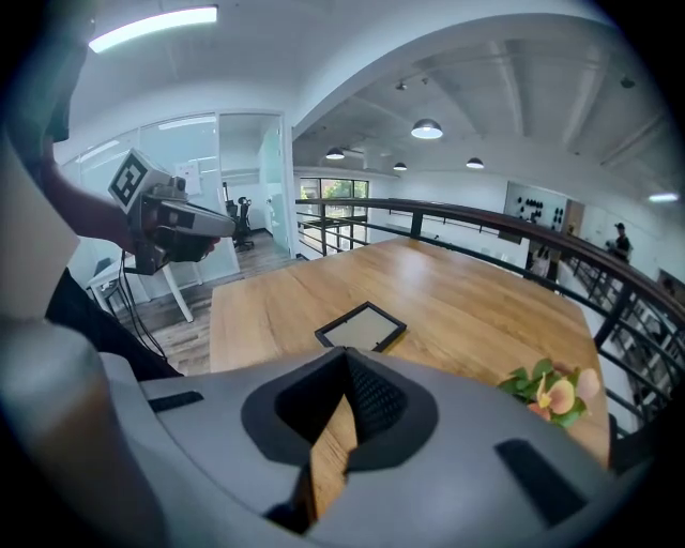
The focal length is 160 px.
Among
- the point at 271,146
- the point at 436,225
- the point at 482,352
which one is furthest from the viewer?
the point at 436,225

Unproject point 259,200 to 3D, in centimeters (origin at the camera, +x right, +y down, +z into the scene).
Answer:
(-236.9, -192.1, 406.3)

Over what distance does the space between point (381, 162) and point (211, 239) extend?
609.5 centimetres

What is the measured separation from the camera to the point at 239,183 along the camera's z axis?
11.841 ft

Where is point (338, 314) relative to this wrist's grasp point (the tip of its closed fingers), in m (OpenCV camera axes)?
(-0.004, 0.053, 0.260)

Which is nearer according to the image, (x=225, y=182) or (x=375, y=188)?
(x=225, y=182)

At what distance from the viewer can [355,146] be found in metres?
4.22

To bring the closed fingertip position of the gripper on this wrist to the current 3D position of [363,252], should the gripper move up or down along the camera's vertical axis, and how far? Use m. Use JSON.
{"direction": "up", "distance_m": 0.129}

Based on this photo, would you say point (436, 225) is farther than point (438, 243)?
Yes

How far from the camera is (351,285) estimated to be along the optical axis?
47.7 cm

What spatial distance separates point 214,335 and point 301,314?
0.676 ft

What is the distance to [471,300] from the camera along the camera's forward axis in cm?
39.0

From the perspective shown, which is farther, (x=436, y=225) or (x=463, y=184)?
(x=436, y=225)

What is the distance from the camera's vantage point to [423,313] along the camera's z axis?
359 mm

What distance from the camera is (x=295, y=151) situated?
380.1 cm

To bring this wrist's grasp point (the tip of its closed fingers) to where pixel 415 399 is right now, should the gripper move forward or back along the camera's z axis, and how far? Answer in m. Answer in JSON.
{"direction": "back", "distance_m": 0.052}

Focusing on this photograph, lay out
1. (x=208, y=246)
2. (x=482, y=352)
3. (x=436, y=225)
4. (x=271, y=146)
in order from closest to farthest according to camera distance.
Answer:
(x=208, y=246) → (x=482, y=352) → (x=271, y=146) → (x=436, y=225)

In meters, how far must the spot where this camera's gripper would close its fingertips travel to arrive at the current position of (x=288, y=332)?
0.25

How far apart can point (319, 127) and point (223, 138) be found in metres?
2.47

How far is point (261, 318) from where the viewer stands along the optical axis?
346 mm

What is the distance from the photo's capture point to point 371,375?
0.08 m

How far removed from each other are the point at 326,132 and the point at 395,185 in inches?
133.10

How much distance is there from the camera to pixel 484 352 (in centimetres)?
23.9

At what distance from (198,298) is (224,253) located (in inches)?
29.74

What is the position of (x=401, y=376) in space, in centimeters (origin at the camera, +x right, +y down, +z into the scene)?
(3.0, 5.5, 7.1)

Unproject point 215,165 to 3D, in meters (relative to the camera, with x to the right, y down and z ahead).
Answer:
(-1.697, -1.373, 1.587)

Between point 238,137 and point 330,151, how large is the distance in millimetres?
2439
